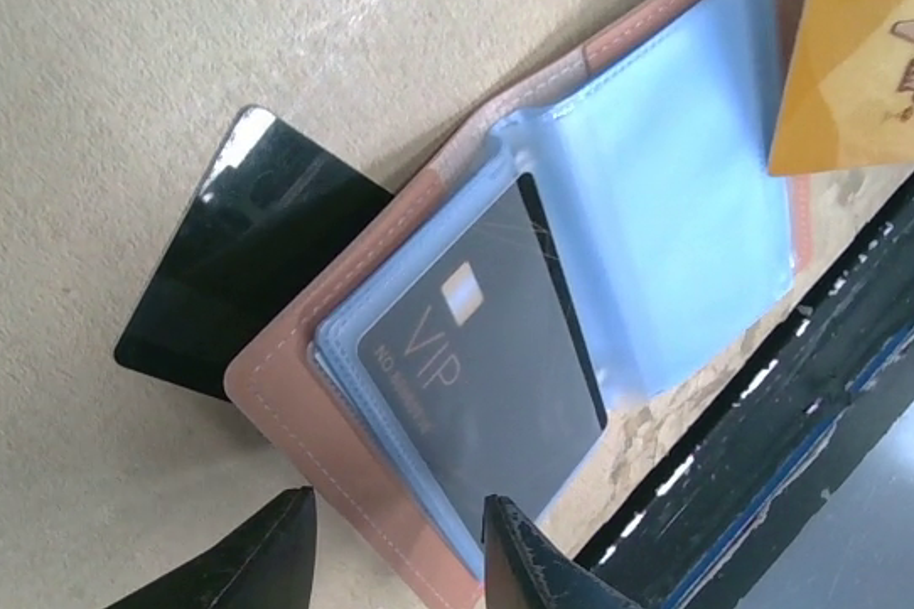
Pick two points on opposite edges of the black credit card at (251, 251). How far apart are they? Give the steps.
Physical size ≈ 5.3 cm
Endpoints: (166, 379), (321, 148)
Size in pixels = sqrt((321 - 166)^2 + (379 - 148)^2) = 278 px
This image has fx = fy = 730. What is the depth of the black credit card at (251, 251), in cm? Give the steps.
Distance = focal length * physical size / size in pixels = 730 * 5.3 / 278 = 13.9 cm
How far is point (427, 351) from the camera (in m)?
0.142
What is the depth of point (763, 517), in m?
0.300
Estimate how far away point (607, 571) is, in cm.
26.0
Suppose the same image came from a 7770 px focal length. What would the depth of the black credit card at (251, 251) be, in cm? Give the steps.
Distance = focal length * physical size / size in pixels = 7770 * 5.3 / 278 = 148.1 cm
